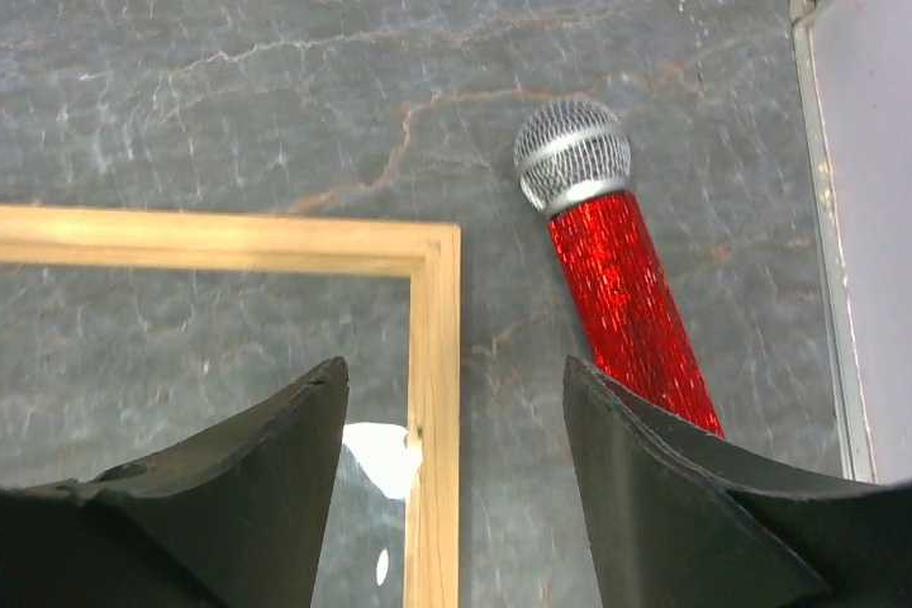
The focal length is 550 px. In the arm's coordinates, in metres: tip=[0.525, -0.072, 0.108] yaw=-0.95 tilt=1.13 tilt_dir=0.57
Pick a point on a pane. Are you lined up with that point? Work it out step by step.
Pane: pixel (90, 361)
Spot straight below the gripper: (432, 393)
Error right in the picture ~ -0.145 m
Error up in the picture ~ 0.013 m
Picture right, in the arm's axes = (cos(yaw), sin(yaw)) = (cos(-0.95), sin(-0.95)) = (0.582, -0.813)
Picture up, in the arm's axes = (-sin(yaw), cos(yaw)) = (0.813, 0.582)
Move = error right * picture right + error up * picture up = -0.145 * (0.582, -0.813) + 0.013 * (0.813, 0.582) = (-0.074, 0.125) m
Goal = tip + move = (0.525, -0.072) + (-0.074, 0.125) = (0.451, 0.053) m
Length of the move = sqrt((-0.074)**2 + 0.125**2) = 0.145 m
Lined up (within 0.02 m)? 0.145 >= 0.02, so no
